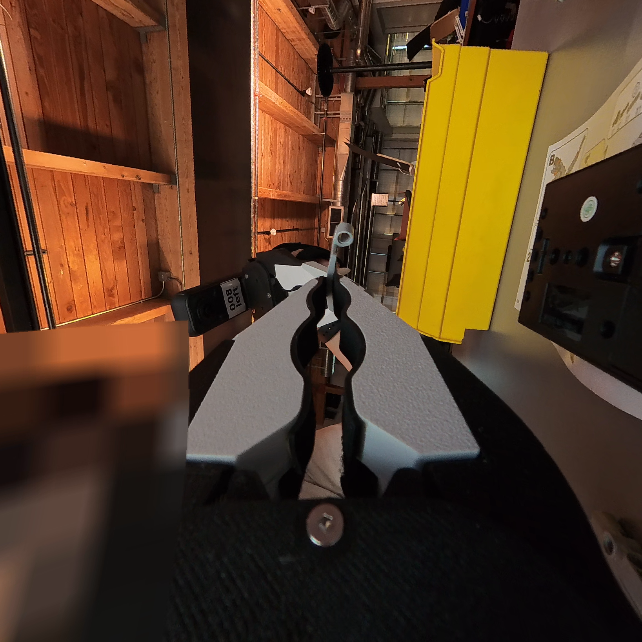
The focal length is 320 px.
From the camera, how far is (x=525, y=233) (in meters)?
0.262

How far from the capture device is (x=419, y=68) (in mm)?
2448

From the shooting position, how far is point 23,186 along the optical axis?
1.816 metres

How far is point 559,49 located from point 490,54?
55mm

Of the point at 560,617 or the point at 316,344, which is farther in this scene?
the point at 316,344

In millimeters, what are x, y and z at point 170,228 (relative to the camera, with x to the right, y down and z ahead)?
(-1528, -971, 3233)

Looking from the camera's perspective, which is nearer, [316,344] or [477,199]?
[316,344]

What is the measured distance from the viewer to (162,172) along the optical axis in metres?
3.067

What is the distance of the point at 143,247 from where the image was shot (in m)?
3.188

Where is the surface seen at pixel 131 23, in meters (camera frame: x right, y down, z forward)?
(-1.584, -2.519, 2.577)

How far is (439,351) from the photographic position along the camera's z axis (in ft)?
0.295

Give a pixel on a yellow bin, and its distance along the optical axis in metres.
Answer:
(472,189), 0.305 metres

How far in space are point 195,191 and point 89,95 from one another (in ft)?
3.232

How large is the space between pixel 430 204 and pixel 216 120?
3.131 m

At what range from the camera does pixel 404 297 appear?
1.151ft

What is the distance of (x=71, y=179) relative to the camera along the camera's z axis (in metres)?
2.455

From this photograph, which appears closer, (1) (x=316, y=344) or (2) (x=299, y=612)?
(2) (x=299, y=612)

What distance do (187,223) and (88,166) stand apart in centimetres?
96.6
